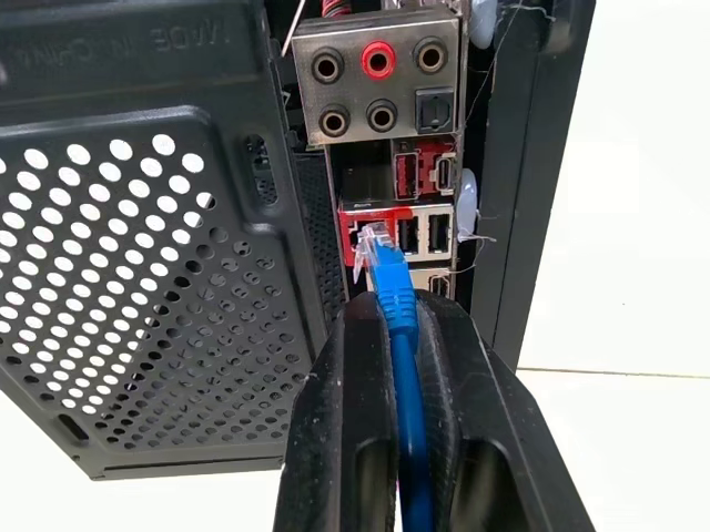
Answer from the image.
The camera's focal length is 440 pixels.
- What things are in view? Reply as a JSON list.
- ["blue network cable", "black gripper", "black computer case", "perforated panel", "round audio jacks", "USB ports", "network port"]
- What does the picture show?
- A black gripper holds a blue network cable with a clear plug up to the ports on the back of a computer case.
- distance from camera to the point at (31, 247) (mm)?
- About 122mm
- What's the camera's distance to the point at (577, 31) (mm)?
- About 94mm
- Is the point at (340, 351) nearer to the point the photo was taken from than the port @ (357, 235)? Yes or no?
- Yes
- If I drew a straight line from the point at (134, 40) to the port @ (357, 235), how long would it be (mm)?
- About 71mm
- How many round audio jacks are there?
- There are five round audio jacks.
